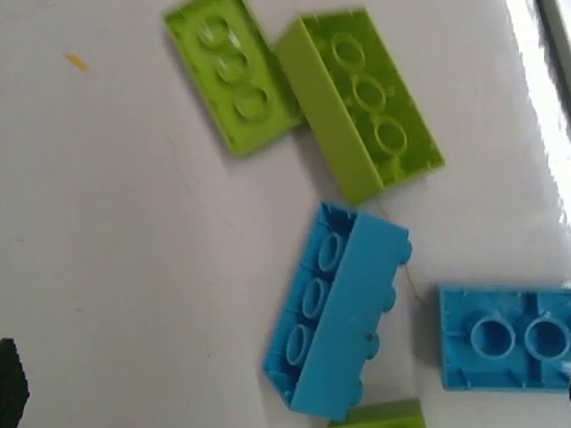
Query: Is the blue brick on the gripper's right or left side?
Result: right
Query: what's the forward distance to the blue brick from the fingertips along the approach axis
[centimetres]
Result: 6.3
